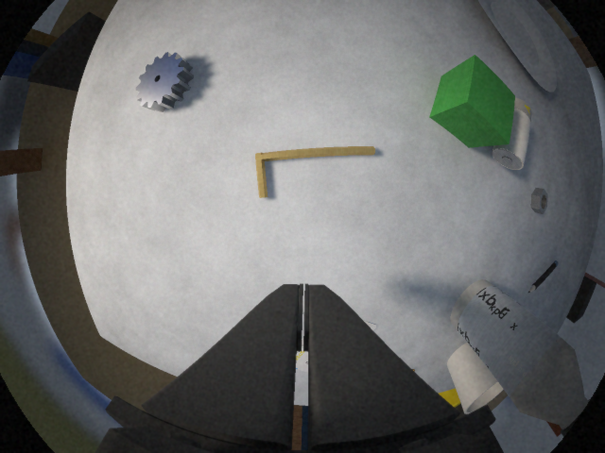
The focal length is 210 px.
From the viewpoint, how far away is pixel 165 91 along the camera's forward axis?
10.5 cm

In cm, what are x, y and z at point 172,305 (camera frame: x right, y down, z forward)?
(-12.6, 7.6, 16.5)

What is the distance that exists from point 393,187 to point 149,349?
1.072 ft

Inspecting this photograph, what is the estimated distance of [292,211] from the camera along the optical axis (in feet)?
0.467

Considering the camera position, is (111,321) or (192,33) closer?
(192,33)

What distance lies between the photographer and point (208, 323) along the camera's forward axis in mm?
168

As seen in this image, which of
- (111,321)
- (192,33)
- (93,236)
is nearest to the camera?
(192,33)

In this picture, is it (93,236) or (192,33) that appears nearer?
(192,33)

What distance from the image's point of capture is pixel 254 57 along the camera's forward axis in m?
0.115

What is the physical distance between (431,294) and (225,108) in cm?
22.8

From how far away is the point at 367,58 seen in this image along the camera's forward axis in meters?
0.114

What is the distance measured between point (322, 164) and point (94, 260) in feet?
0.904

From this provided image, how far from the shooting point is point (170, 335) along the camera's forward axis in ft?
0.578

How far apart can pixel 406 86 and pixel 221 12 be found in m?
0.168

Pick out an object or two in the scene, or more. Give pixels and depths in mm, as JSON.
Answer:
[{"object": "gear", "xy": [166, 84], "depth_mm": 104}, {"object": "nut", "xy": [536, 200], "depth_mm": 124}, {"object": "cup", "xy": [471, 378], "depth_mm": 130}, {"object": "hex key", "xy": [302, 154], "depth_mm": 128}, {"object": "block", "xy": [475, 105], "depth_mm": 78}, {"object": "battery", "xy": [517, 142], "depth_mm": 94}]

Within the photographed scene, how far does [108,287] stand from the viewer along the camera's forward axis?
0.166 metres

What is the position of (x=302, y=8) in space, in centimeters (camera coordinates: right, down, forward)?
(0.0, -17.6, 10.2)

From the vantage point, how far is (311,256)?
150 millimetres
